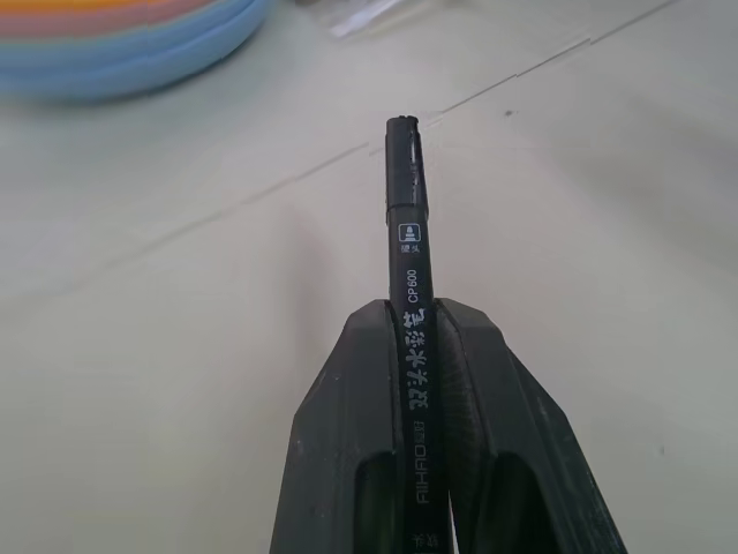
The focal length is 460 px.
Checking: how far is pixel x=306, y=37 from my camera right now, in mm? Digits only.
258

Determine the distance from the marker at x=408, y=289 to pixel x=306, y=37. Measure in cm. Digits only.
22.3

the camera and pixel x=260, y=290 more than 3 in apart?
Yes

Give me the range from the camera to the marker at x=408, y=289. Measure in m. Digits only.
0.090

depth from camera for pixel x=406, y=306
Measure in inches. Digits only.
3.5

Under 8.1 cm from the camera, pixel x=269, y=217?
No

